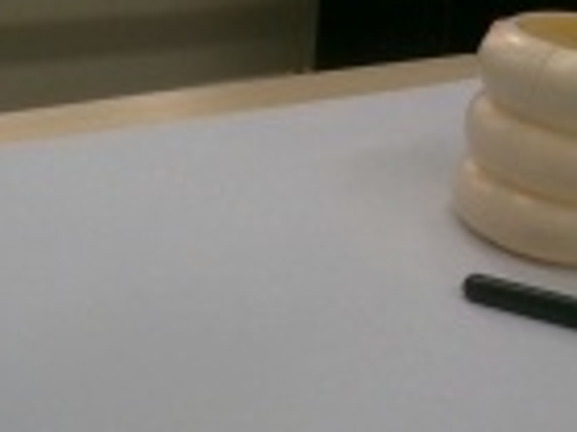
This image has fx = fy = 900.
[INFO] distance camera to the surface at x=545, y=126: 0.417 meters
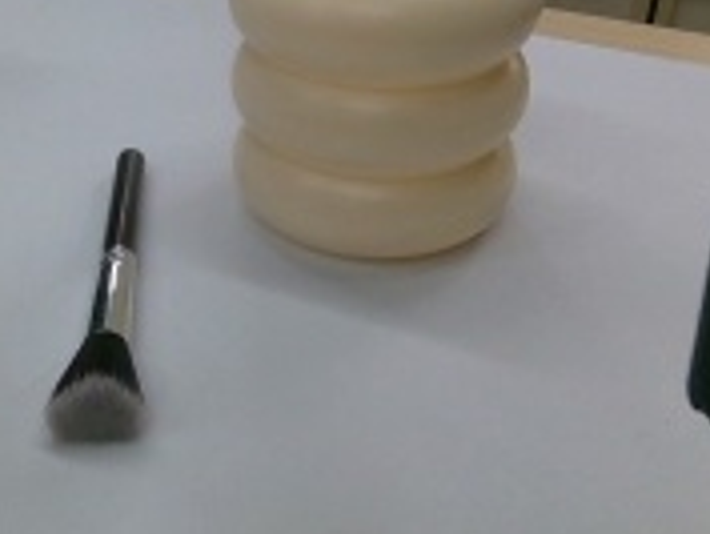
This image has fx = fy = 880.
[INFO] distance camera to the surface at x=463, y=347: 0.278 meters
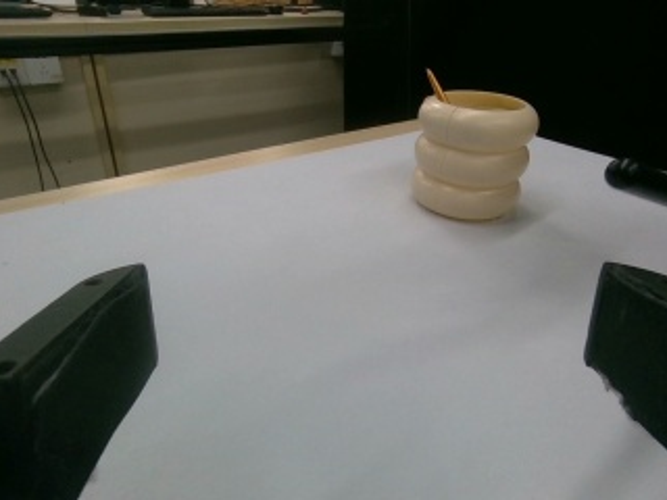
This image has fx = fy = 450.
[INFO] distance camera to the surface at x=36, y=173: 1.324 meters
